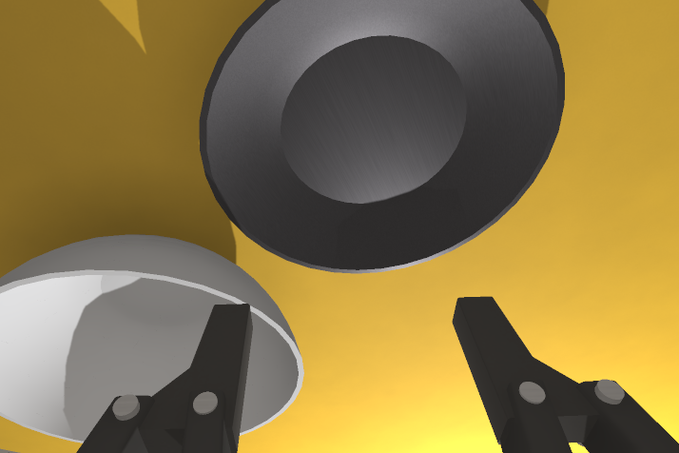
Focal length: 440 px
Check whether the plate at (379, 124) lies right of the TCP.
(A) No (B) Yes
(B)
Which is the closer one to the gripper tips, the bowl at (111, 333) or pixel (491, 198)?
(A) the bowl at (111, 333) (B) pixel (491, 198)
(B)
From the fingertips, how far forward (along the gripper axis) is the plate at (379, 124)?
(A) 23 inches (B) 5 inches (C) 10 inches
(B)
